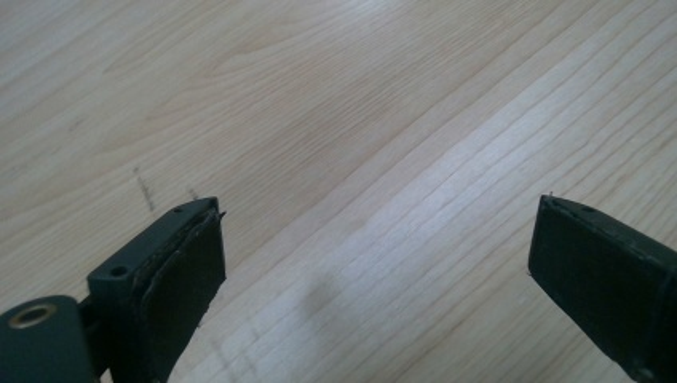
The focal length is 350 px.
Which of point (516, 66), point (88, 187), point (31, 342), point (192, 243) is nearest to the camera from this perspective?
point (31, 342)

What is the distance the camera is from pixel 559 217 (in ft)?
0.269

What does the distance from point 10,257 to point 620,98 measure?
11.77 inches

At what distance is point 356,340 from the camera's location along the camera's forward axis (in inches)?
5.13

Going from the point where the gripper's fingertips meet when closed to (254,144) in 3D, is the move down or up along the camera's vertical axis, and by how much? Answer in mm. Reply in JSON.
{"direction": "up", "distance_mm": 31}

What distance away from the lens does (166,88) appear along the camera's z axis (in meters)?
0.201

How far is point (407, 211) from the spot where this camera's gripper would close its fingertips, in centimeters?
3.8

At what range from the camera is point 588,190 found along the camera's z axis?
0.444 ft

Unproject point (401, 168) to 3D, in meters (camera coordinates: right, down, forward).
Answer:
(0.028, -0.010, 0.154)

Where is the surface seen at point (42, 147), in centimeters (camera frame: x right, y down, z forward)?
(-17.4, -2.6, 20.2)

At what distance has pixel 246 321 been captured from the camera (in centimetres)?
14.1

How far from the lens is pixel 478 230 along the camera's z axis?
137 millimetres

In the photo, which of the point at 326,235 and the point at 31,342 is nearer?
the point at 31,342

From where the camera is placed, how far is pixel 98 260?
0.164 metres

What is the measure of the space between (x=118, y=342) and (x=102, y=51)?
233mm

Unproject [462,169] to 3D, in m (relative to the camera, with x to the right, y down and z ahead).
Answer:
(0.053, -0.009, 0.148)

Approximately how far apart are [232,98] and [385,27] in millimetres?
91

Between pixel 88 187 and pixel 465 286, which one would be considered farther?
pixel 88 187

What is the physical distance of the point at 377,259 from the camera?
5.54 inches

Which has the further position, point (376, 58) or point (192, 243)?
point (376, 58)

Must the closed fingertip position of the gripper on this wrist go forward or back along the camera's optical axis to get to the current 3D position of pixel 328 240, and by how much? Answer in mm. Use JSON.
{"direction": "forward", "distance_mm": 34}

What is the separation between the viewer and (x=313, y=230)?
151mm

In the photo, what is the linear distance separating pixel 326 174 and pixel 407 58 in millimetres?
75

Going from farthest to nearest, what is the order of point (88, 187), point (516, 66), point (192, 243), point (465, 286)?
1. point (88, 187)
2. point (516, 66)
3. point (465, 286)
4. point (192, 243)

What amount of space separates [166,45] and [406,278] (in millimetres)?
200

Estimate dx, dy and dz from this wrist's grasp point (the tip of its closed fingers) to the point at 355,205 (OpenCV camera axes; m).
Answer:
(-0.002, -0.002, 0.038)
